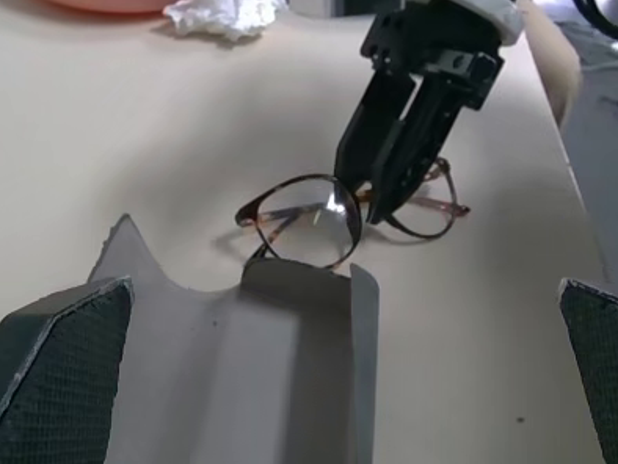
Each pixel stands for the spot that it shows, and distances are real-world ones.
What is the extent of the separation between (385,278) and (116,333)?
0.697 feet

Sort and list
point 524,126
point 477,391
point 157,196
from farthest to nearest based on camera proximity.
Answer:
1. point 524,126
2. point 157,196
3. point 477,391

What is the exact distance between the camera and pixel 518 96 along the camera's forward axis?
0.459 m

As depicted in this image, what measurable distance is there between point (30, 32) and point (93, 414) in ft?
1.428

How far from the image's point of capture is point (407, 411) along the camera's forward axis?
0.789 feet

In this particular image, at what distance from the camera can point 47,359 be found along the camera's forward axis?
0.228 feet

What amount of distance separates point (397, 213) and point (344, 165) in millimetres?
41

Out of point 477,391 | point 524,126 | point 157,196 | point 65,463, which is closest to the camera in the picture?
point 65,463

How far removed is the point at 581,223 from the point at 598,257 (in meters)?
0.028

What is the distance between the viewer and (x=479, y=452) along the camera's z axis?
0.756ft

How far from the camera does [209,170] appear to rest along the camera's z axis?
0.342 m

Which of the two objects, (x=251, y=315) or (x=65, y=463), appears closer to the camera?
(x=65, y=463)

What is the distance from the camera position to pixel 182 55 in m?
0.443

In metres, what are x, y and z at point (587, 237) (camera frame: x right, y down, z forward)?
(0.150, 0.003, 0.339)

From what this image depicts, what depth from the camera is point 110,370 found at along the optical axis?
8.9 centimetres

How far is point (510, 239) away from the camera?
0.330 meters

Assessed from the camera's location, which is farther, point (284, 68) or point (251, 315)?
point (284, 68)

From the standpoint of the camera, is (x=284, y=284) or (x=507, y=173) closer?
(x=284, y=284)

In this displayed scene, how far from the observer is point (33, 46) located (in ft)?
1.404

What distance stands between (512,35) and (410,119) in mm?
57

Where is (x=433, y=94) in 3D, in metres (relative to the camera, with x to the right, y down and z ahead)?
(0.056, -0.062, 0.283)

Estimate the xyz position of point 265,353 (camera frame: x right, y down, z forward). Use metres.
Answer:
(-0.018, 0.050, 0.254)
